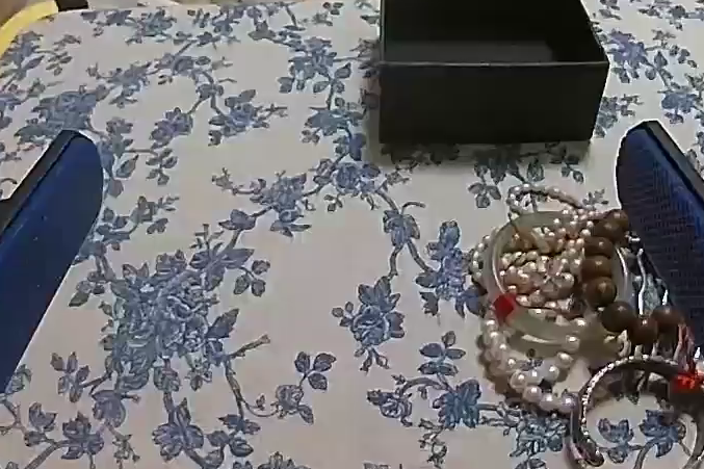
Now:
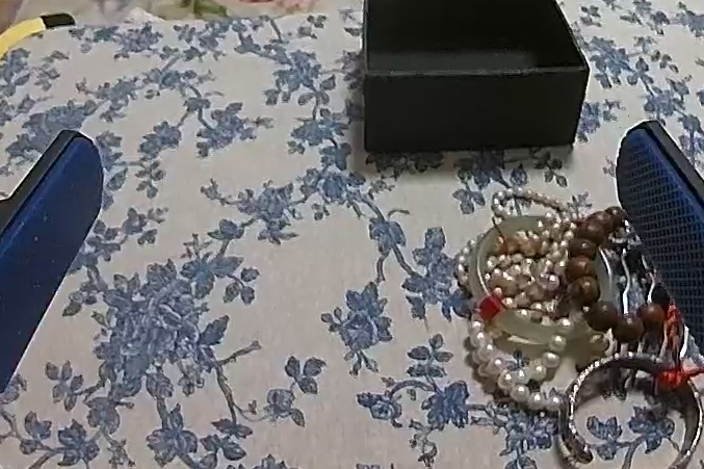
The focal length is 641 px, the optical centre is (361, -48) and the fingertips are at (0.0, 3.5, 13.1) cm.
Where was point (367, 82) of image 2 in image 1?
[383, 71]
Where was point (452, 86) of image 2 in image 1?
[470, 78]
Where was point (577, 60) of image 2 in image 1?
[596, 54]
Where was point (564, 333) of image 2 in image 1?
[578, 333]
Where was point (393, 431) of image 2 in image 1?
[403, 429]
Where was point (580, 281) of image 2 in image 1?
[596, 280]
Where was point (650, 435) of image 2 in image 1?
[661, 439]
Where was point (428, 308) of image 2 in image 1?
[442, 304]
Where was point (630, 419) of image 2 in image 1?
[641, 422]
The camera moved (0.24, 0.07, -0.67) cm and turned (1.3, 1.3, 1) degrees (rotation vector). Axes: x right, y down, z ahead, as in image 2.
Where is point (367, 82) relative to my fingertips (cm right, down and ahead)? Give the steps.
Same point in image 1: (383, 71)
Lens distortion: small
Corrected for the turn = (383, 71) rotated by (-1.3, -1.3, -1) degrees = (371, 86)
Disparity in x = 371 - 367 = 4 px, too small to triangulate
Depth ≈ 34.5 cm
Right of the camera = (x - centre x) × depth / focal length = (367 - 361) × 34.5 / 641 = 0.3 cm
Down from the camera = (y - centre y) × depth / focal length = (82 - (-48)) × 34.5 / 641 = 7.0 cm
Offset = (right, down, depth) - fingertips = (0.3, 7.0, 34.5) - (0.0, 3.5, 13.1) = (0.3, 3.5, 21.4) cm
Between the fingers? no
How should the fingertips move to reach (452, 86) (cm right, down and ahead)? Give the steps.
Same point in image 1: (470, 78)
Lens distortion: small
Corrected for the turn = (470, 78) rotated by (-1.3, -1.3, -1) degrees = (458, 91)
Disparity in x = 458 - 452 = 6 px, too small to triangulate
Depth ≈ 34.5 cm
Right of the camera ≈ 5.0 cm
Down from the camera ≈ 7.4 cm
Offset = (right, down, depth) - fingertips = (5.0, 7.4, 34.5) - (0.0, 3.5, 13.1) = (5.0, 3.9, 21.4) cm
Between the fingers? no
